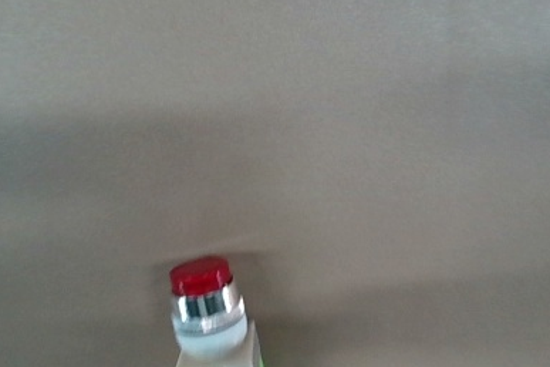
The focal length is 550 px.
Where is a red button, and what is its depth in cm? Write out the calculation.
Position in the image: (202, 276)
Edge pixels: (170, 285), (229, 268)
Size in the image = sqrt((229 - 170)**2 + (285 - 268)**2) = 61 px
Physical size ~ 2.3 cm
Depth = focal length * physical size / size in the image = 550 * 2.3 / 61 = 20.7 cm
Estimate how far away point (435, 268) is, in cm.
22.9
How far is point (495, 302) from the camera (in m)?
0.234
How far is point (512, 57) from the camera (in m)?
0.207
